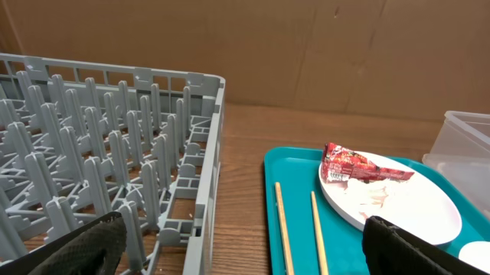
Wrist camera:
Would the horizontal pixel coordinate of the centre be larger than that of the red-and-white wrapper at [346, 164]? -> no
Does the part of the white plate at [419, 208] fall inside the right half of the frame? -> yes
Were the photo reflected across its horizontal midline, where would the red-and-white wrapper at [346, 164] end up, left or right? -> right
